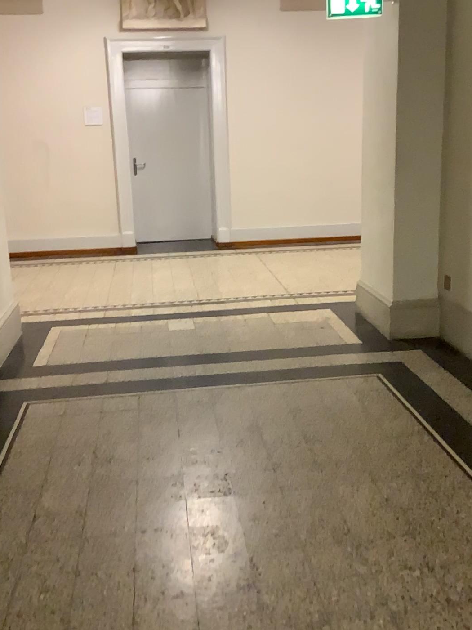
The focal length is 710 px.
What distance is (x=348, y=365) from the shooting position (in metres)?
4.45

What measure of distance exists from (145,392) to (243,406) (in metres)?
0.60

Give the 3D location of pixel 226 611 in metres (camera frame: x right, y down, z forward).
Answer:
(-0.03, 0.94, 2.32)

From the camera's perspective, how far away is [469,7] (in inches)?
165

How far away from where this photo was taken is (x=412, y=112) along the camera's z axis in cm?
466

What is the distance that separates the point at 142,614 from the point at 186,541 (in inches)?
16.4

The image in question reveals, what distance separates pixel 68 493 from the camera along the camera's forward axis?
120 inches

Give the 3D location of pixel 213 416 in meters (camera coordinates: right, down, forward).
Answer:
(-0.12, 0.53, 3.77)

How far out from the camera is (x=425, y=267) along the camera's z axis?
485 cm

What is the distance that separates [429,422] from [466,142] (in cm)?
188

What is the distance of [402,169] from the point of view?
4.78 m

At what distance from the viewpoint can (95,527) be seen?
9.17 feet

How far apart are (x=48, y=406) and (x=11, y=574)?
5.03ft

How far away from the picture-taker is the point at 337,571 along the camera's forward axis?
249cm

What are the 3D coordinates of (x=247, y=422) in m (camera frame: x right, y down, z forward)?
(0.06, 0.55, 3.68)

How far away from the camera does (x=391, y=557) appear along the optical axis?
100 inches
